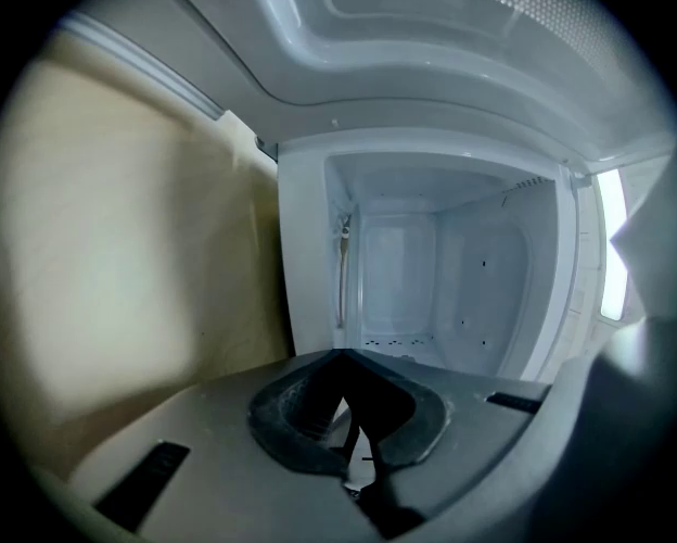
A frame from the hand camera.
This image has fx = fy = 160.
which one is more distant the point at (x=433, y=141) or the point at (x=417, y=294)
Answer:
the point at (x=417, y=294)
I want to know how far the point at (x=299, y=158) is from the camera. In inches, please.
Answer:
around 4 inches
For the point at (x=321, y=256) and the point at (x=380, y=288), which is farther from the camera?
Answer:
the point at (x=380, y=288)
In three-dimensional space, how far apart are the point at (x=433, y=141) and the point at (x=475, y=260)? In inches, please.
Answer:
around 9 inches
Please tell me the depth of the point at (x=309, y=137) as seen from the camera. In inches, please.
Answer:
around 4 inches
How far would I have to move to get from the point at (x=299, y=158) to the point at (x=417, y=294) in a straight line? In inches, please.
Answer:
around 14 inches
